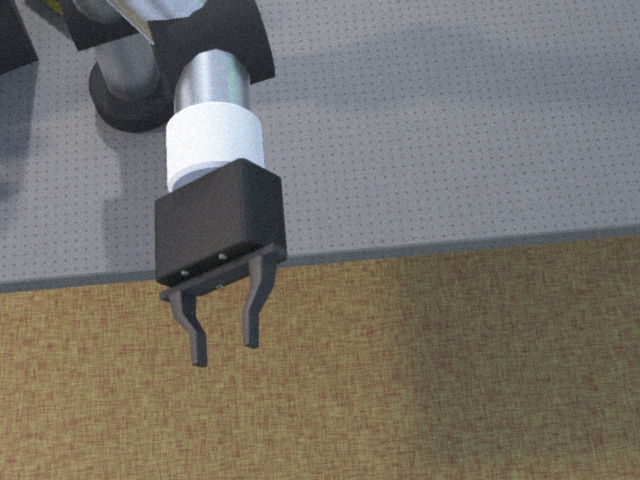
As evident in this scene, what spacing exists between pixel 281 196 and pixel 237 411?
1.137 metres

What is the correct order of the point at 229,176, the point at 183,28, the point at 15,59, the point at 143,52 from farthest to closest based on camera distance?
the point at 15,59, the point at 143,52, the point at 183,28, the point at 229,176

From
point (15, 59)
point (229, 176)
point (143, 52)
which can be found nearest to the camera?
point (229, 176)

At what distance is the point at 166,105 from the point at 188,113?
35.0cm

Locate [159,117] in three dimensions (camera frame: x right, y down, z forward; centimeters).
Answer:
(-16.6, -12.6, 102.3)

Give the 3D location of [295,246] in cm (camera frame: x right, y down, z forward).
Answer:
(-2.4, 0.6, 98.5)

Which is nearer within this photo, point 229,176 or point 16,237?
point 229,176

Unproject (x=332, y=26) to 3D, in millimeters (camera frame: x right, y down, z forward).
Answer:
(14, -234, 1087)

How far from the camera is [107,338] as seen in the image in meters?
1.806

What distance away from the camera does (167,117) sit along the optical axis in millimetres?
1034

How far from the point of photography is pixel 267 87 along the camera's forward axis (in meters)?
1.058

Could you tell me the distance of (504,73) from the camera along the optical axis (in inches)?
41.74

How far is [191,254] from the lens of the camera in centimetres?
64.8

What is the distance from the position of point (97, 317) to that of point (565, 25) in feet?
3.513

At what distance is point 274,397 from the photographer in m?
1.758

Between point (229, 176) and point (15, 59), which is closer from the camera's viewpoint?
point (229, 176)

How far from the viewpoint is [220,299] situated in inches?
72.12

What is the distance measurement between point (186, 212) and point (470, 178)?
0.427m

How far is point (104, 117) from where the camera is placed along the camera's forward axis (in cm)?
102.6

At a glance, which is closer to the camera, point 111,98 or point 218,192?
point 218,192

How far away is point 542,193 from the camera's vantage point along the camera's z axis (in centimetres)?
100.4

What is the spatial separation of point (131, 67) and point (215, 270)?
0.379 m

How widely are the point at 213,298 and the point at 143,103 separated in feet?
2.813
